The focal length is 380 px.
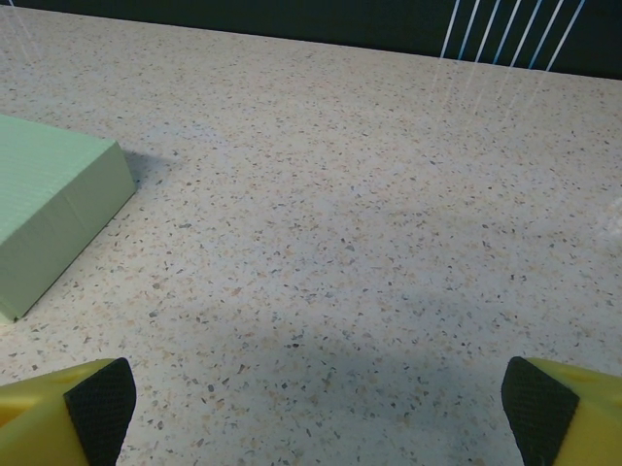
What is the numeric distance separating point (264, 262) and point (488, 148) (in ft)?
0.667

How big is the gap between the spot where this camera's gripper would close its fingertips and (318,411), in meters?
0.085

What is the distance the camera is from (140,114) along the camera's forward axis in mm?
310

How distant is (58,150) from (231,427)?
0.179 metres

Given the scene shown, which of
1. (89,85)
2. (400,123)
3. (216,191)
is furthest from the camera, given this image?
(89,85)

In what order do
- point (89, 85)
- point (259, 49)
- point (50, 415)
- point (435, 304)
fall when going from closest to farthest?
point (50, 415), point (435, 304), point (89, 85), point (259, 49)

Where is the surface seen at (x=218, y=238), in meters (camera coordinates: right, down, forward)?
(-0.056, 0.001, 0.228)

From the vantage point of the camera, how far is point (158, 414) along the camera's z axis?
0.163 meters

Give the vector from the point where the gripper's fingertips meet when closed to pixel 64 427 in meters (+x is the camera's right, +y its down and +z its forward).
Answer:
(-0.047, 0.001, -0.023)

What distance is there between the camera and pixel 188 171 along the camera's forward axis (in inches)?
10.48

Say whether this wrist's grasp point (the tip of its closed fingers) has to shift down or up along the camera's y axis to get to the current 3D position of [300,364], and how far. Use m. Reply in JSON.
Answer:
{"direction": "down", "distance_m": 0.026}

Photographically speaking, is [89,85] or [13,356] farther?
[89,85]

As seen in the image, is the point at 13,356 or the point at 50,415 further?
the point at 13,356

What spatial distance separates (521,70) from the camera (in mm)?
388

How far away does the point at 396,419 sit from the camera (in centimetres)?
16.5

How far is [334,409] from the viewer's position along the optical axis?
0.167m

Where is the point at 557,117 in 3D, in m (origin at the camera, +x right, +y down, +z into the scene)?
(0.216, -0.105, 0.332)

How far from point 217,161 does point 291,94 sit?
0.109m

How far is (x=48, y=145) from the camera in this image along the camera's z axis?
21.7 centimetres

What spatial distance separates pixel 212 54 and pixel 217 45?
2.3 cm

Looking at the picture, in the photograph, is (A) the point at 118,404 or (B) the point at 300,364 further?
(B) the point at 300,364

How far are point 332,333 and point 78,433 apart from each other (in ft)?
0.429

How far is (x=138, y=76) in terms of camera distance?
35.1cm

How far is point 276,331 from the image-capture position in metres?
0.191

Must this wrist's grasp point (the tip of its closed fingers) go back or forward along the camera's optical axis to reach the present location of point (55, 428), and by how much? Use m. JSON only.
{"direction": "back", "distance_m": 0.026}

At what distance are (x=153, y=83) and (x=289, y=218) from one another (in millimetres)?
207

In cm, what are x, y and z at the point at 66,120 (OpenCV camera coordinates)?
(-19.6, -9.3, 30.0)
